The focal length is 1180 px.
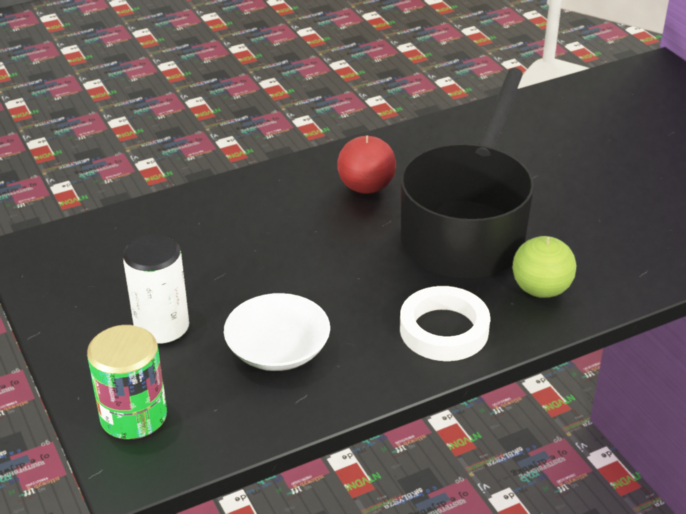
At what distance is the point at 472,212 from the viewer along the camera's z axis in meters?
1.610

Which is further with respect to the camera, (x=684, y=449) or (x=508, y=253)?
(x=684, y=449)

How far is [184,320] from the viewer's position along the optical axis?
4.637ft

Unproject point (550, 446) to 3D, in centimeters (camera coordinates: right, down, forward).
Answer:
(44.2, 40.4, 250.3)

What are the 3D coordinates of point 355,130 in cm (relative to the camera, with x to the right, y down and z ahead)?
(3.7, -37.2, 345.5)

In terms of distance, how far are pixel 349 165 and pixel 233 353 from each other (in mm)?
346

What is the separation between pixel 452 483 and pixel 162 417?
48.51 inches

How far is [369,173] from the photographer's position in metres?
1.603

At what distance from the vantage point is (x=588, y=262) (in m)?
1.532

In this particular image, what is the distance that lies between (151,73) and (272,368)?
8.291ft

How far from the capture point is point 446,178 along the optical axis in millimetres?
1606

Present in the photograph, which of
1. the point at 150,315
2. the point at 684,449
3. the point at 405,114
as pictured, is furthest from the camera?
the point at 405,114

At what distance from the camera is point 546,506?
2.379 m

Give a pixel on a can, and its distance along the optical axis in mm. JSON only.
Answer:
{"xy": [127, 381], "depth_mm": 1237}

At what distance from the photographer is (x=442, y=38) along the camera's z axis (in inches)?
152.83

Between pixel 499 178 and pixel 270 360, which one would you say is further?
pixel 499 178

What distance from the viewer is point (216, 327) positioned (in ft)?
4.718
